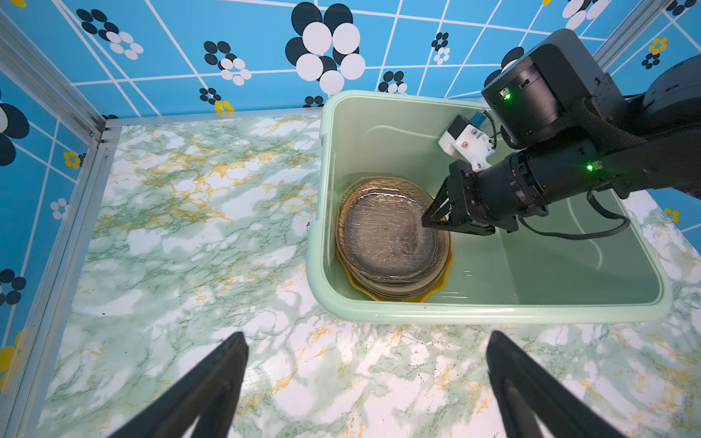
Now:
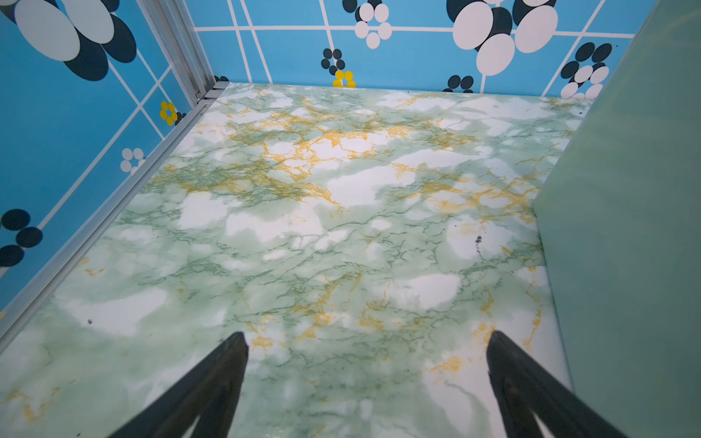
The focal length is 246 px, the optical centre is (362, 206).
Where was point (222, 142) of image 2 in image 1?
[137, 188]
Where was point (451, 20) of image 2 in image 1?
[293, 64]
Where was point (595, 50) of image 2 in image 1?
[394, 75]
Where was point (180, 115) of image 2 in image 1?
[81, 156]
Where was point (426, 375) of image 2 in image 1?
[277, 290]
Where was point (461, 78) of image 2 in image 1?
[313, 97]
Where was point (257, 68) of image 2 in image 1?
[143, 106]
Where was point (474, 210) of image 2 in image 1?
[308, 207]
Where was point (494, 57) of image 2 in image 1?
[331, 83]
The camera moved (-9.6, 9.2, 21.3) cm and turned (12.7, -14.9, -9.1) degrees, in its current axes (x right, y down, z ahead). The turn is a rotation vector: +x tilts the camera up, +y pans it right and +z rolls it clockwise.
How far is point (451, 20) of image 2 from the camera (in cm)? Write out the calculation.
Same point in image 1: (293, 64)
Lens distortion: small, but non-square pixels can throw off triangulation
Depth: about 35.9 cm
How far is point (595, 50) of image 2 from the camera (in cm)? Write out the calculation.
Same point in image 1: (394, 75)
Lens distortion: small, but non-square pixels can throw off triangulation
Depth: about 37.9 cm
